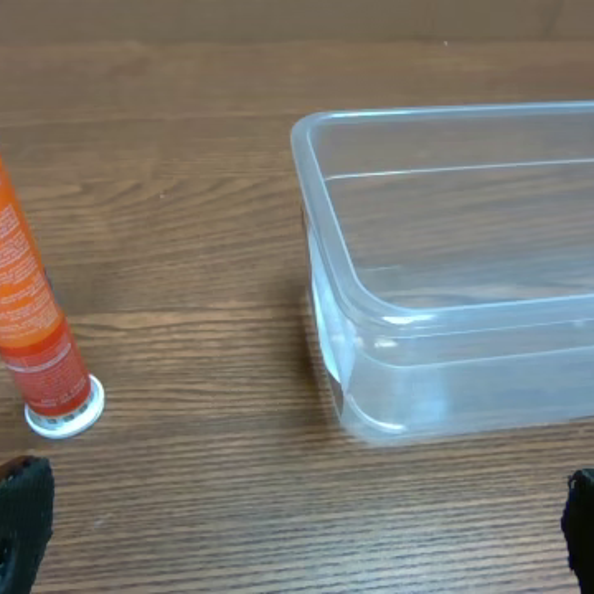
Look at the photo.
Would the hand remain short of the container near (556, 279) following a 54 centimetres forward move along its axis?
No

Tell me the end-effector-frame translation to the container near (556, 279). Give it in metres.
Right 0.151 metres, down 0.060 metres, forward 0.226 metres

